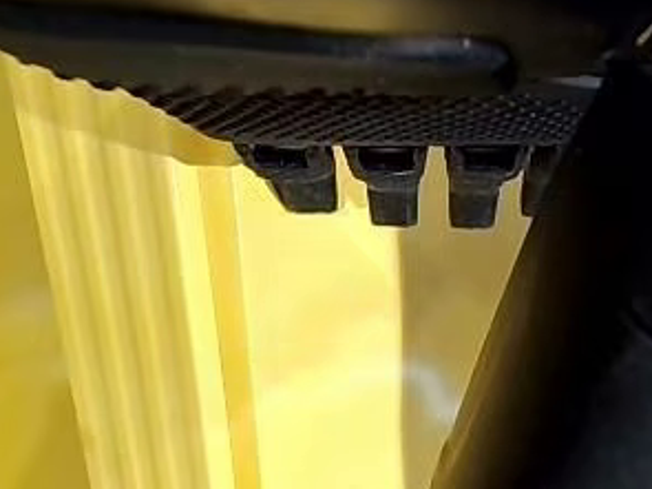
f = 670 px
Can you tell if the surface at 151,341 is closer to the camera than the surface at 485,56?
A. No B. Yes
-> A.
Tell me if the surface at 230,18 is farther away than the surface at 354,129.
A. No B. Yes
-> A.
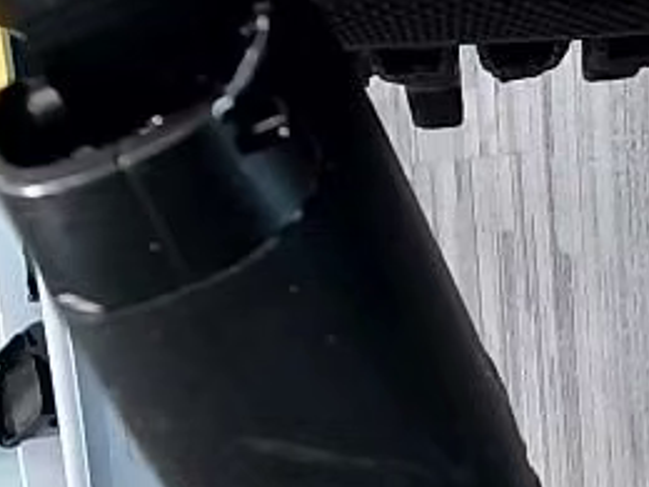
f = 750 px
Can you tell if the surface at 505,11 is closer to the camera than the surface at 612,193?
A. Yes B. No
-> A.
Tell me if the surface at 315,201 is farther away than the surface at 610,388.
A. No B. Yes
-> A.
